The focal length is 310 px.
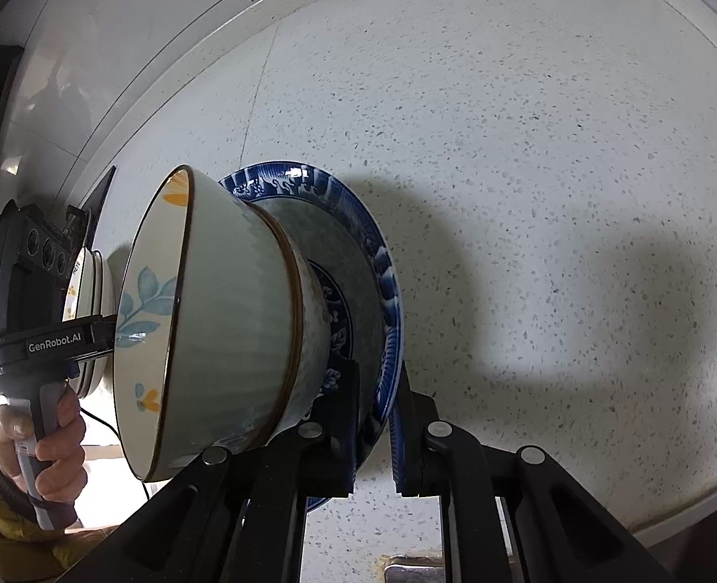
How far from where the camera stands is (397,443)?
0.079 meters

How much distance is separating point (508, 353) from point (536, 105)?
0.455ft

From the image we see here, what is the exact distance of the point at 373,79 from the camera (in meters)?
0.185

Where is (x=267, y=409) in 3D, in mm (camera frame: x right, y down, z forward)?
(-28, 36, 87)

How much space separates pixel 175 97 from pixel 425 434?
0.588 m

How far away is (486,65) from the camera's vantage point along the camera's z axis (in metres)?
0.150

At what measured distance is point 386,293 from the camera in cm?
9.4

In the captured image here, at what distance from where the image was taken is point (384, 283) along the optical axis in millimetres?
94

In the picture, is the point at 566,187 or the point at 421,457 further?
the point at 566,187

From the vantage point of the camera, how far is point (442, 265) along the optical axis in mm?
138

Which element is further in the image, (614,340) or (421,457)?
(614,340)

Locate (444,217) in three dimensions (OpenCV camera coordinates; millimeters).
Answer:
(41, -36, 142)

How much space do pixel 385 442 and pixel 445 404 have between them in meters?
0.033

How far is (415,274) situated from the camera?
0.467ft

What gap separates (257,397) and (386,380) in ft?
0.126

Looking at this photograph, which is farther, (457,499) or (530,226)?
(530,226)

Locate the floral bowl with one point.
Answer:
[224, 335]

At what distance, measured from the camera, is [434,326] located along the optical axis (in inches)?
5.25
